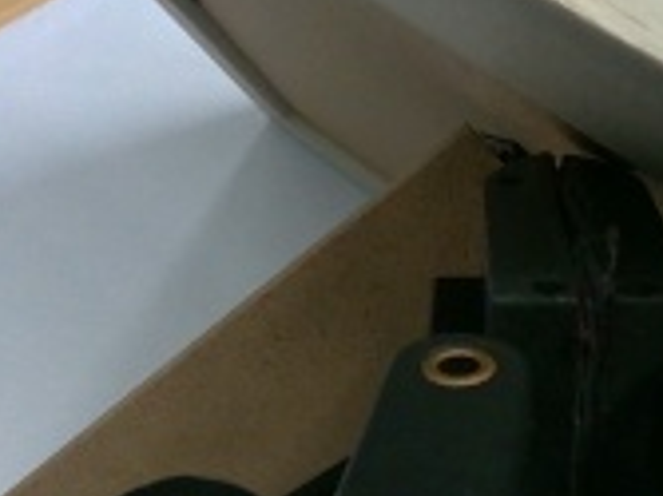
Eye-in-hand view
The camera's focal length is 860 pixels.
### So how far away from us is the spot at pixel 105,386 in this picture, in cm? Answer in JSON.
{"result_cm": 25.7}

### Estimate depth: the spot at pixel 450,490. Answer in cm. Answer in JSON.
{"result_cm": 5.8}

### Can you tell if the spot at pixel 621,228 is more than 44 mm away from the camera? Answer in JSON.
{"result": true}

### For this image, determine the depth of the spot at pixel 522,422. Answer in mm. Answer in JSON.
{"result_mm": 64}

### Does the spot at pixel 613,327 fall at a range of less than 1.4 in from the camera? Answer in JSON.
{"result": false}

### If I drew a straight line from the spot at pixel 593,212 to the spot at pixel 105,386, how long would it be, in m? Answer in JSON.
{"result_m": 0.193}

